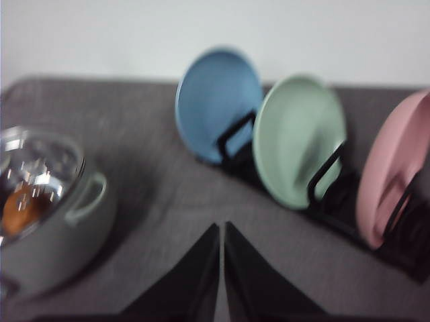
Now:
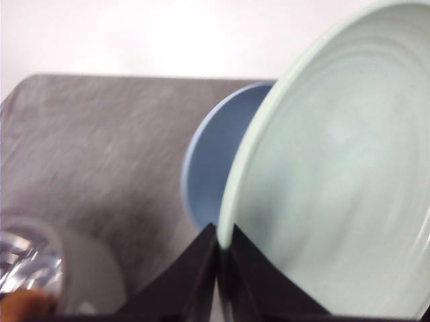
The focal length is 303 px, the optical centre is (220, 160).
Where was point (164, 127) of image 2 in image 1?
[149, 107]
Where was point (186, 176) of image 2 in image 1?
[180, 91]
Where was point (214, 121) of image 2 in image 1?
[199, 63]
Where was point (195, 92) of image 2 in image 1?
[174, 87]
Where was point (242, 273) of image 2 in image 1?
on the gripper
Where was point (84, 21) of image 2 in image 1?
[92, 28]
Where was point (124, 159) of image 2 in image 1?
[115, 126]
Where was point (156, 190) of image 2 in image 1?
[142, 144]
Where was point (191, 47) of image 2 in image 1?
[175, 53]
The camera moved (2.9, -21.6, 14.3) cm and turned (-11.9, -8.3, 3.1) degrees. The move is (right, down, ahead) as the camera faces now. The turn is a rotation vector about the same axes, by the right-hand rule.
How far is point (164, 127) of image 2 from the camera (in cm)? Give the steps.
Match in image 1: (149, 107)
Lens distortion: small
With the camera's turn undone = (149, 107) rotated by (11.9, 8.3, -3.1) degrees = (187, 44)
Disparity in y = 44 − 127 = -83 px
Pixels from centre = 44 − 160 = -116 px
Depth = (focal length × move down − pixels from centre × move ahead) ÷ disparity = (303 × (-21.6) − (-116) × 14.3) ÷ (-83) = (-6544.8 − (-1658.8)) ÷ (-83) = -4886 ÷ (-83) = 58.9 cm
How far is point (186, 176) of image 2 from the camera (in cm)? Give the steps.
Match in image 1: (180, 91)
Lens distortion: small
With the camera's turn undone = (180, 91) rotated by (11.9, 8.3, -3.1) degrees = (217, 23)
Disparity in y = 23 − 176 = -153 px
Pixels from centre = 23 − 160 = -137 px
Depth = (focal length × move down − pixels from centre × move ahead) ÷ disparity = (303 × (-21.6) − (-137) × 14.3) ÷ (-153) = (-6544.8 − (-1959.1)) ÷ (-153) = -4585.7 ÷ (-153) = 30.0 cm
